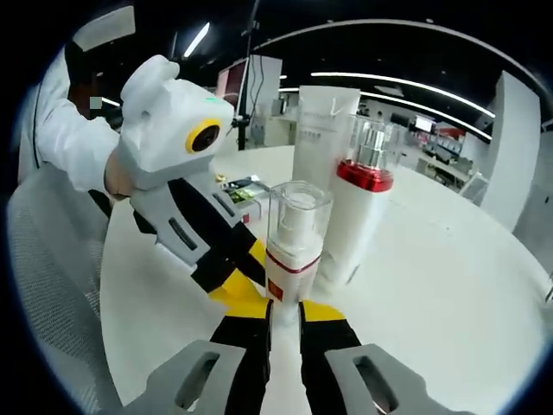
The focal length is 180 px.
**Quick one: depth of the spot at (237, 71), in mm? Roughly is fine. Use a full sentence.**
The spot at (237, 71) has a depth from the camera of 541 mm.

**What depth does the camera see the spot at (400, 325) at, in mm? Roughly is fine. Use a full sentence.**
In this image, the depth of the spot at (400, 325) is roughly 139 mm.

**Tell me the distance from the camera to the spot at (238, 98). (in mm) Roughly is fine. Use a full sentence.**
The estimated depth of the spot at (238, 98) from the camera is 560 mm.

**Give me the depth of the spot at (289, 162). (in mm) Roughly is fine. Use a full sentence.**
The camera is separated from the spot at (289, 162) by 558 mm.

**What's the length of the vector from the spot at (238, 98) to the spot at (237, 71), in mm? Roughly is fine. Use a full sentence.**
A straight line from the spot at (238, 98) to the spot at (237, 71) would be 143 mm long.

